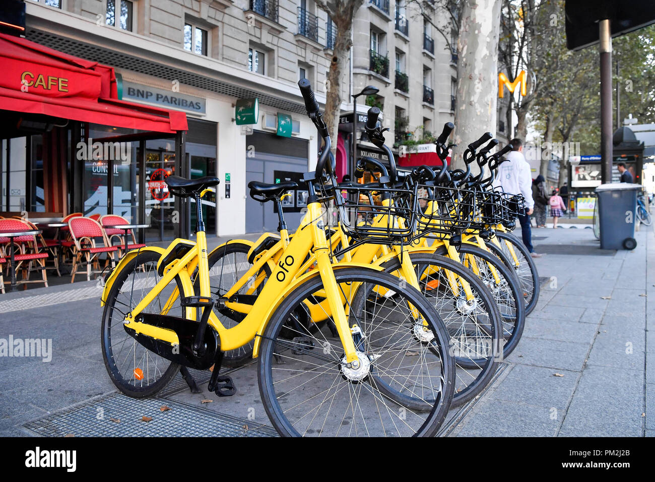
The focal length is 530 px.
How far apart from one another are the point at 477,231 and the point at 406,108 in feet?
79.9

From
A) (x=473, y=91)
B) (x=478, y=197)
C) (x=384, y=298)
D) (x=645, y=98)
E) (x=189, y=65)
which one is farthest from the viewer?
(x=645, y=98)

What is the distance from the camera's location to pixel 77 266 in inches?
336

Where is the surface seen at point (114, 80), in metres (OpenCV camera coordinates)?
(-3.22, -2.42, 8.00)

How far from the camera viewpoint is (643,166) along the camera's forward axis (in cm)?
2202

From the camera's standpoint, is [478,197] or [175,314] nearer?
[175,314]

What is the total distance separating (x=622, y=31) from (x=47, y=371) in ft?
34.9

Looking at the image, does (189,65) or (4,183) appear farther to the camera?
(189,65)

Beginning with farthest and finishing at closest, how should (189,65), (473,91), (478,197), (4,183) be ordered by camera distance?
1. (189,65)
2. (4,183)
3. (473,91)
4. (478,197)

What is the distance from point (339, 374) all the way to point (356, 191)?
2.86 feet

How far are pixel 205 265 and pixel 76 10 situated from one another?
1121 centimetres

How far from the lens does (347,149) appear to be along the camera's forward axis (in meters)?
23.2

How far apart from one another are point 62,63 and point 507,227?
5996 millimetres

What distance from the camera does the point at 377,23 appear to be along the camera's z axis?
2395cm

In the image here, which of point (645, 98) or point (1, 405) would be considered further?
point (645, 98)

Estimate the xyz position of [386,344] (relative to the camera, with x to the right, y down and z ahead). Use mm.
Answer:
(316, 553, 2832)

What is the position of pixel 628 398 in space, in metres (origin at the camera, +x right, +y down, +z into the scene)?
(1.69, 0.88, 2.98)

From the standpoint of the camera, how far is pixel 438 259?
9.53 ft

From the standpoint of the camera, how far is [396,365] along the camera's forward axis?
3.43 m

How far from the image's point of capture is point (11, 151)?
33.4ft

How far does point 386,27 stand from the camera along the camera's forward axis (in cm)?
2480

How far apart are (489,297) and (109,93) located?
23.3 ft

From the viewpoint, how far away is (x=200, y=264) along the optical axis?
2826mm
